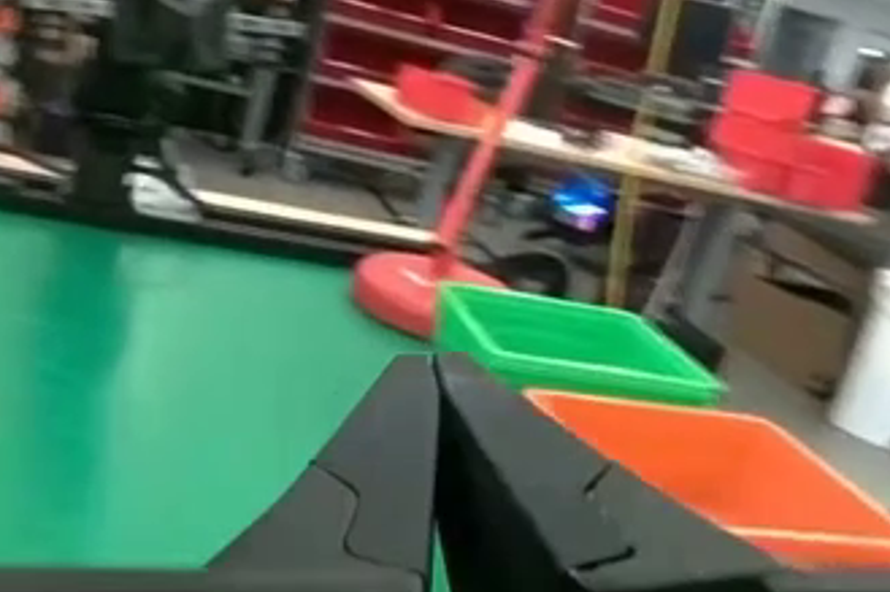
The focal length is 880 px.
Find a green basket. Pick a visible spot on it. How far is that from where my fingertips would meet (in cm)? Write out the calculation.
Where the fingertips would meet: pixel (425, 386), depth ≈ 10.9 cm
Green basket: pixel (569, 336), depth ≈ 58.9 cm
Ahead = object depth - fingertip depth = 58.9 - 10.9 = 48.0 cm
Right of the fingertips ≈ 14.4 cm
Down from the fingertips ≈ 4.8 cm
Total distance = √(ahead² + right² + down²) = √(48.0² + 14.4² + 4.8²) = 50.3 cm
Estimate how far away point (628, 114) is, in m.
3.744
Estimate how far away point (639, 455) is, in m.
0.463
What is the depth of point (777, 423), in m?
3.157
